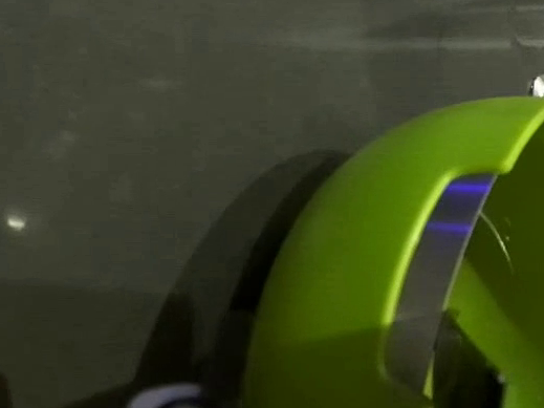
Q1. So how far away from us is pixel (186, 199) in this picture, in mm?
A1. 235 mm.

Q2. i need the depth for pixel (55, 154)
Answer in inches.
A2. 7.7 in.

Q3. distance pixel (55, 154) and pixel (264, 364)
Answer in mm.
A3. 77 mm.

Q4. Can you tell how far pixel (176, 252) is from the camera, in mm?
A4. 234 mm.

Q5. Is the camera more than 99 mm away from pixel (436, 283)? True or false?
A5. True.

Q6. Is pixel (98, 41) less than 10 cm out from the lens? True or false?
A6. False.

